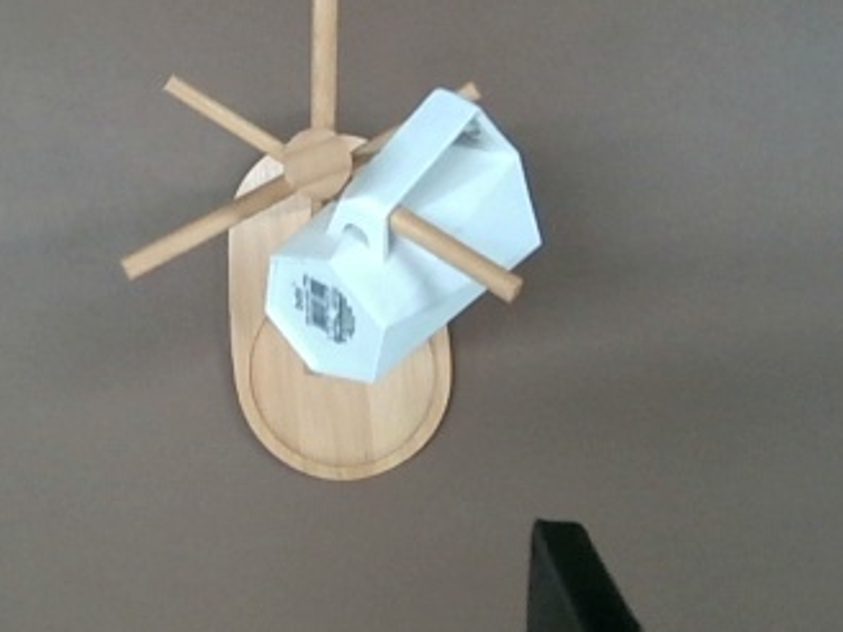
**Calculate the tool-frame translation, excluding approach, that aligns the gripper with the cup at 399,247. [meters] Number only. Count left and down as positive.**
(-0.049, -0.026)

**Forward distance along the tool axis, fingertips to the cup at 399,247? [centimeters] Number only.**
22.1

